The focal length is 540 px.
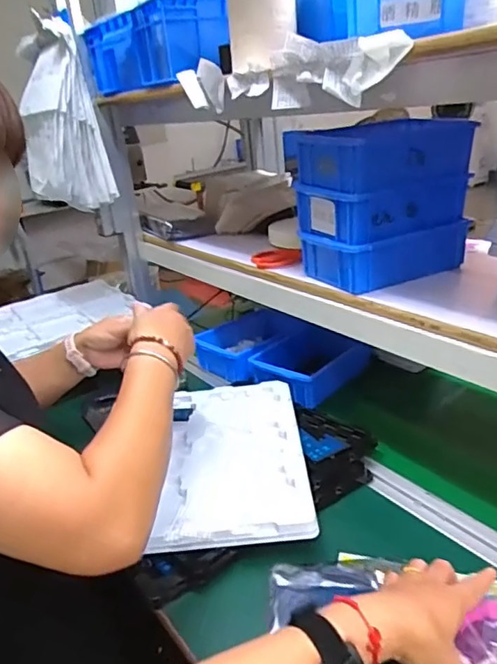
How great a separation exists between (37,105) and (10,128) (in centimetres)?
47.3

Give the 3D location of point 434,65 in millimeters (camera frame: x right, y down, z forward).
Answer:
(170, -244, 509)

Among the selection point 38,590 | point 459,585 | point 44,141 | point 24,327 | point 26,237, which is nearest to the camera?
point 459,585

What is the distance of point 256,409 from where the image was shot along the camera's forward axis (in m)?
0.800

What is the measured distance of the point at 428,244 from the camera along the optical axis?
2.275ft

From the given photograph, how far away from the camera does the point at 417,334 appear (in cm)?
58.0

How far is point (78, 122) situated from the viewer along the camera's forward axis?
2.837 ft

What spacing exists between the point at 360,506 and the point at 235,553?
0.167 meters

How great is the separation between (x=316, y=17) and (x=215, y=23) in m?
0.157

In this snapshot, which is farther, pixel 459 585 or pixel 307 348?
pixel 307 348

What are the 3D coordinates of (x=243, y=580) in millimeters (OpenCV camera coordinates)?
(-6, 259, 564)

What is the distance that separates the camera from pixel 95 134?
0.887 metres

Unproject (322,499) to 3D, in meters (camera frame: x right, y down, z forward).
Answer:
(0.088, 0.199, 0.649)

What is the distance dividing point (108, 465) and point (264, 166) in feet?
2.969

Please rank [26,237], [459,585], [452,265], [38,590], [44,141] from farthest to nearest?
[26,237] → [44,141] → [452,265] → [38,590] → [459,585]

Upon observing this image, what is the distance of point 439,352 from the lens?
56.0 cm

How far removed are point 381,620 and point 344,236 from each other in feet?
1.337

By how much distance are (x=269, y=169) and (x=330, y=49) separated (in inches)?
28.24

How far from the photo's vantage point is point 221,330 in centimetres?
103.1

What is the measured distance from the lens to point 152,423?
536mm

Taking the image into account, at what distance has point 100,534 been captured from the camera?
0.442m

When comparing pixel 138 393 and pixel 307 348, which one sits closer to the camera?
pixel 138 393
